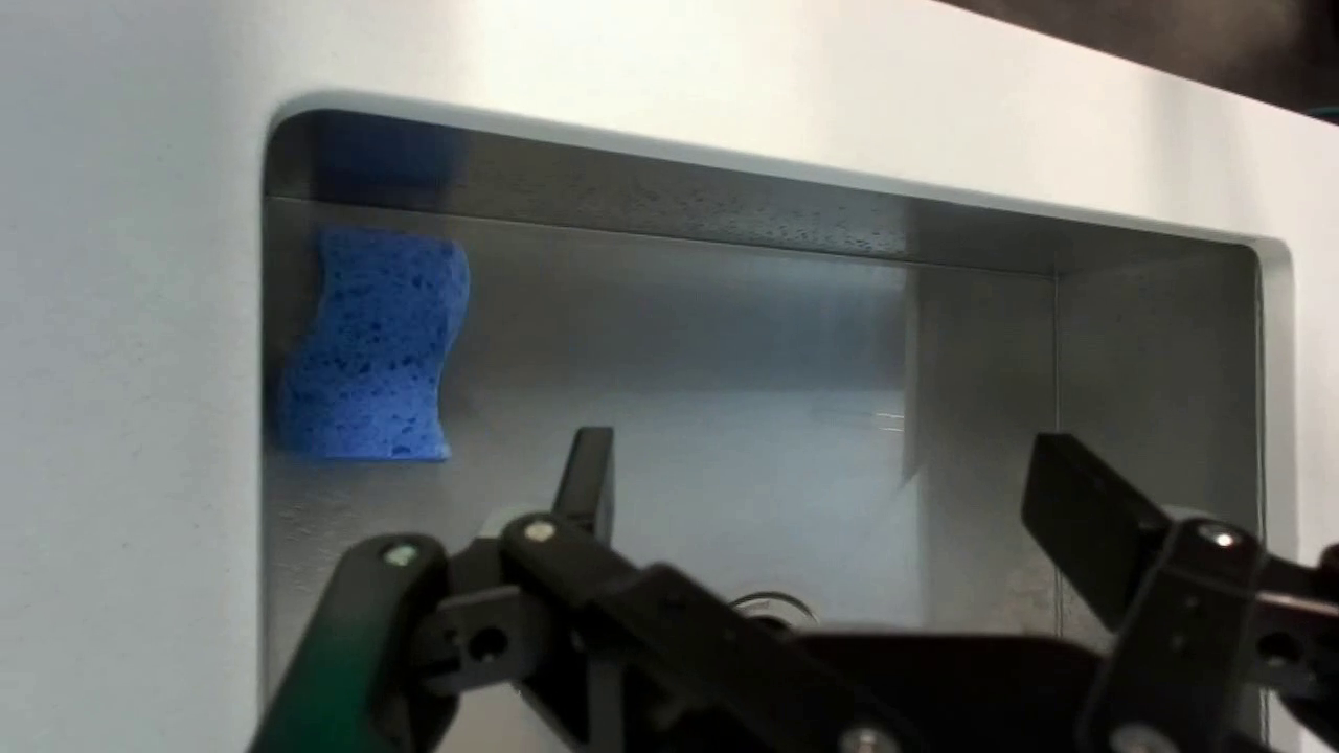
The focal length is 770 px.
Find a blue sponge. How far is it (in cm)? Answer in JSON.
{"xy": [376, 350], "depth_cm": 37.2}
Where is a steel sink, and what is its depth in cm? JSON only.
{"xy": [670, 315], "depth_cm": 47.2}
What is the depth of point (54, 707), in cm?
19.2
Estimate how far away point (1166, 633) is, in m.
0.09
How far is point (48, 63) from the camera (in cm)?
19.2
